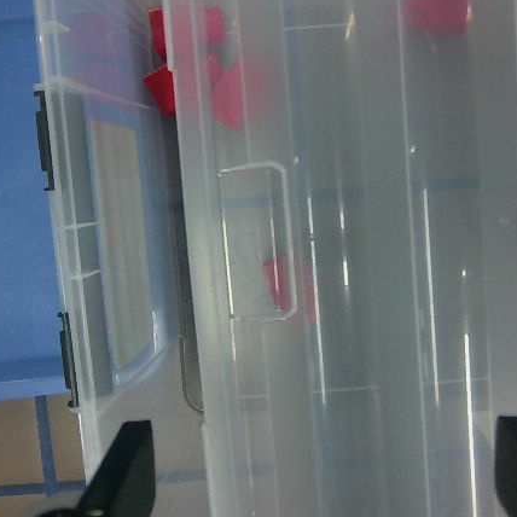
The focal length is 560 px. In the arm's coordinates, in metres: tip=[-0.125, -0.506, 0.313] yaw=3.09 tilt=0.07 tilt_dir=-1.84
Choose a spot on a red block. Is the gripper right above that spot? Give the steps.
Red block: pixel (157, 81)
Going straight down, the gripper lands at: (290, 281)
Gap right in the picture ≈ -0.099 m
Gap up in the picture ≈ 0.160 m
Picture right, in the arm's axes = (cos(yaw), sin(yaw)) = (cos(3.09), sin(3.09)) = (-0.999, 0.052)
Picture up, in the arm's axes = (-sin(yaw), cos(yaw)) = (-0.052, -0.999)
Move = gap right · picture right + gap up · picture up = -0.099 · (-0.999, 0.052) + 0.160 · (-0.052, -0.999) = (0.091, -0.165) m
Target = tip + move = (-0.125, -0.506) + (0.091, -0.165) = (-0.034, -0.671) m
Length of the move = √(0.091² + (-0.165)²) = 0.188 m
Lined up (within 0.02 m)? 0.188 ≥ 0.02, so no
